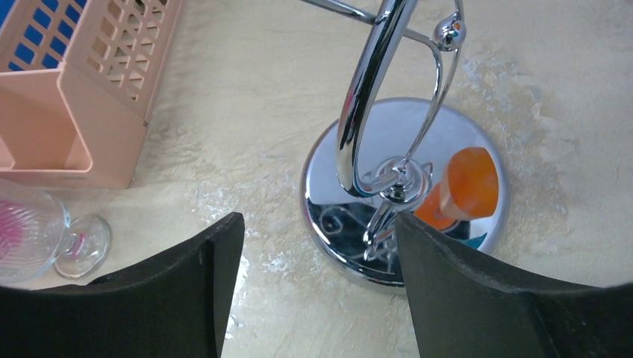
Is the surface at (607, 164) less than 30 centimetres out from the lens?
yes
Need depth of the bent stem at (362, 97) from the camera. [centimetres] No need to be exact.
11 centimetres
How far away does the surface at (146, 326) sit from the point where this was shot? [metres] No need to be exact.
0.07 metres
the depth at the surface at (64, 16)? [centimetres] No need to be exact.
32 centimetres
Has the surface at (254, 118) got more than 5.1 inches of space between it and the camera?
yes
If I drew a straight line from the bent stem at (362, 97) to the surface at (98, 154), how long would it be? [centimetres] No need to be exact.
25 centimetres
